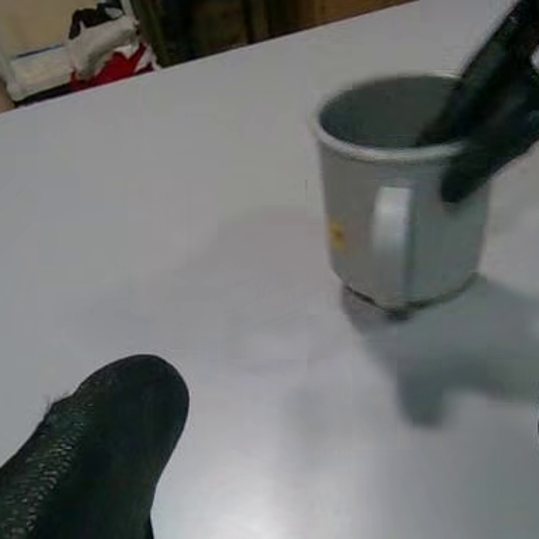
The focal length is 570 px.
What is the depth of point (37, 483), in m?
0.06
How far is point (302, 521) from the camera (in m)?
0.24
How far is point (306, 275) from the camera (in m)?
0.34
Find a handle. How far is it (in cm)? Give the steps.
Position in the image: (389, 237)
Opposite edges: (389, 308), (393, 187)
Size in the image = sqrt((393 - 389)^2 + (308 - 187)^2) = 121 px
Real size: about 5.6 cm
Distance from the camera = focal length * real size / size in the image = 570 * 5.6 / 121 = 26.4 cm
